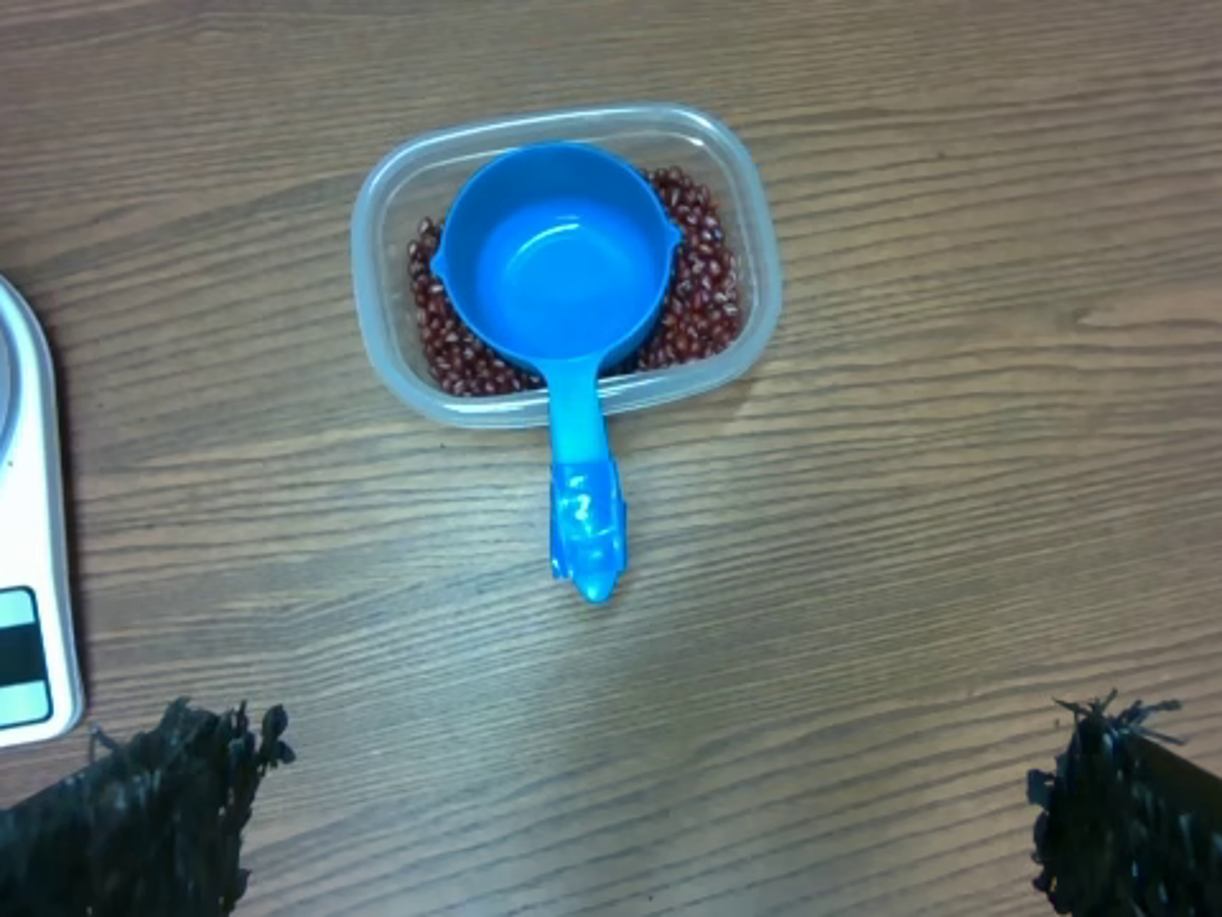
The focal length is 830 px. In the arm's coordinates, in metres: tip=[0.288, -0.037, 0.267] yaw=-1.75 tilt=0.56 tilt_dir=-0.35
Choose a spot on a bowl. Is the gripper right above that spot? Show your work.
Bowl: pixel (660, 136)
Where the gripper would land: (597, 610)
Offset right in the picture ≈ 0.020 m
Offset up in the picture ≈ 0.193 m
Picture right, in the arm's axes = (cos(yaw), sin(yaw)) = (cos(-1.75), sin(-1.75)) = (-0.178, -0.984)
Picture up, in the arm's axes = (-sin(yaw), cos(yaw)) = (0.984, -0.178)
Move = offset right × picture right + offset up × picture up = 0.020 × (-0.178, -0.984) + 0.193 × (0.984, -0.178) = (0.186, -0.054) m
New position = tip + move = (0.288, -0.037) + (0.186, -0.054) = (0.474, -0.091) m
Distance to move = √(0.186² + (-0.054)²) = 0.194 m
Lined up (within 0.02 m)? 0.194 ≥ 0.02, so no
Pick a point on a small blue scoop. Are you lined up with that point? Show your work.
Small blue scoop: pixel (553, 266)
Where the gripper would land: (597, 610)
Offset right in the picture ≈ -0.023 m
Offset up in the picture ≈ 0.147 m
Picture right, in the arm's axes = (cos(yaw), sin(yaw)) = (cos(-1.75), sin(-1.75)) = (-0.178, -0.984)
Picture up, in the arm's axes = (-sin(yaw), cos(yaw)) = (0.984, -0.178)
Move = offset right × picture right + offset up × picture up = -0.023 × (-0.178, -0.984) + 0.147 × (0.984, -0.178) = (0.149, -0.004) m
New position = tip + move = (0.288, -0.037) + (0.149, -0.004) = (0.437, -0.041) m
Distance to move = √(0.149² + (-0.004)²) = 0.149 m
Lined up (within 0.02 m)? 0.149 ≥ 0.02, so no
